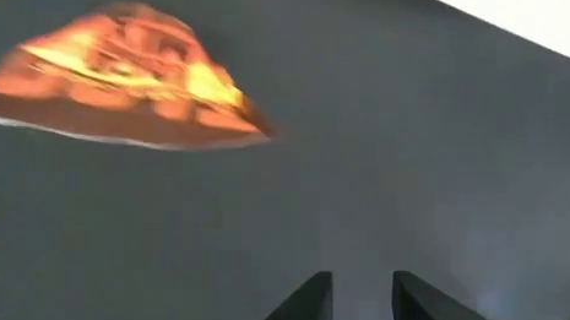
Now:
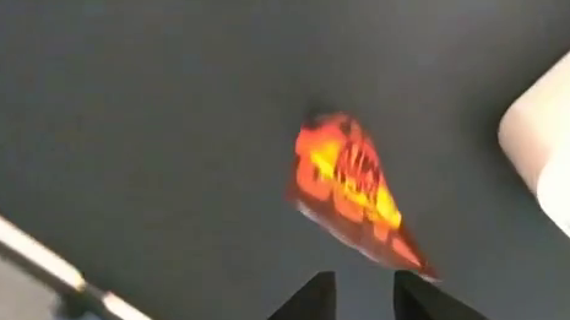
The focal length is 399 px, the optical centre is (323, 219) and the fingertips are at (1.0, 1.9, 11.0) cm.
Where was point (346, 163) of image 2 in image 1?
[113, 50]
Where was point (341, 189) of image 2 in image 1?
[94, 79]
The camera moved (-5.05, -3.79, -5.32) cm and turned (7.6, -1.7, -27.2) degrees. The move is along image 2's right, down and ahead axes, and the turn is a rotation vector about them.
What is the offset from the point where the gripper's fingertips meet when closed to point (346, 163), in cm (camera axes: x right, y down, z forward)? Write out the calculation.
Match in image 1: (113, 50)
Lens distortion: small
Without the rotation = (113, 50) rotated by (-7.6, 1.7, 27.2) degrees = (220, 41)
Shift in x = 220 − 346 = -126 px
Pixels from centre = 220 − 323 = -103 px
Depth = (focal length × move right − pixels from centre × move ahead) ÷ shift = (399 × (-5.05) − (-103) × (-5.32)) ÷ (-126) = (-2014.95 − 547.96) ÷ (-126) = -2562.91 ÷ (-126) = 20.3 cm
Right of the camera = (x − centre x) × depth ÷ focal length = (346 − 323) × 20.3 ÷ 399 = 1.2 cm
Down from the camera = (y − centre y) × depth ÷ focal length = (163 − 219) × 20.3 ÷ 399 = -2.8 cm
From the fingertips = (right, down, depth) − fingertips = (1.2, -2.8, 20.3) − (1.0, 1.9, 11.0) = (0.2, -4.7, 9.3) cm
Between the fingers? no
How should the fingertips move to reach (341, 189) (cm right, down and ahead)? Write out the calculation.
Match in image 1: (94, 79)
Lens distortion: small
Without the rotation = (94, 79) rotated by (-7.6, 1.7, 27.2) degrees = (191, 56)
Shift in x = 191 − 341 = -150 px
Pixels from centre = 191 − 323 = -132 px
Depth = (focal length × move right − pixels from centre × move ahead) ÷ shift = (399 × (-5.05) − (-132) × (-5.32)) ÷ (-150) = (-2014.95 − 702.24) ÷ (-150) = -2717.19 ÷ (-150) = 18.1 cm
Right of the camera = (x − centre x) × depth ÷ focal length = (341 − 323) × 18.1 ÷ 399 = 0.8 cm
Down from the camera = (y − centre y) × depth ÷ focal length = (189 − 219) × 18.1 ÷ 399 = -1.4 cm
From the fingertips = (right, down, depth) − fingertips = (0.8, -1.4, 18.1) − (1.0, 1.9, 11.0) = (-0.2, -3.3, 7.1) cm
Between the fingers? no
